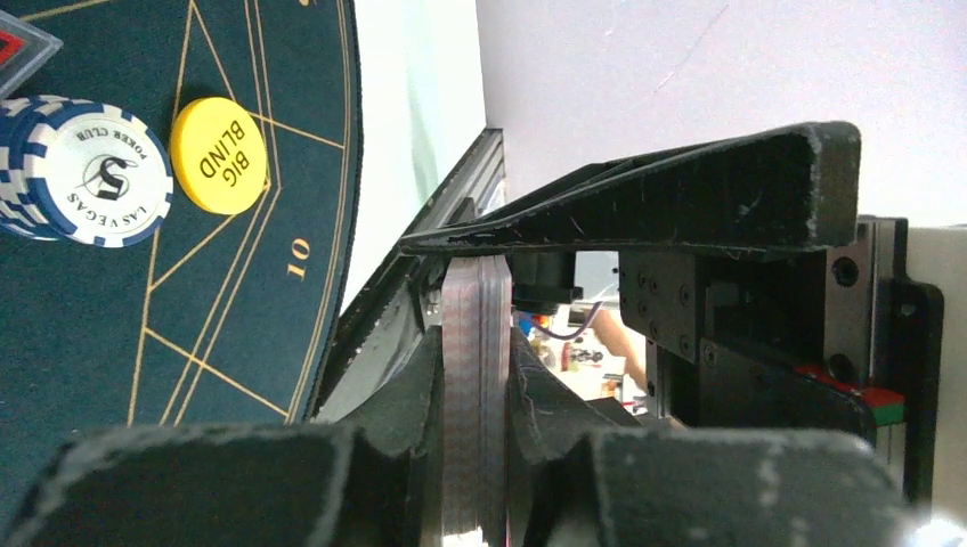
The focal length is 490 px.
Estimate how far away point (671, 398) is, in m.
0.172
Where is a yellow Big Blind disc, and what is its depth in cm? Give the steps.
Pixel: (219, 158)
Opposite edges: (218, 97), (218, 212)
Span in the image = 212 - 97 = 115 px
Actual span ≈ 4.9 cm
Depth = focal length · actual span / span in the image = 490 · 4.9 / 115 = 20.9 cm
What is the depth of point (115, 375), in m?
0.177
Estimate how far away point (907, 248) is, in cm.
9.5
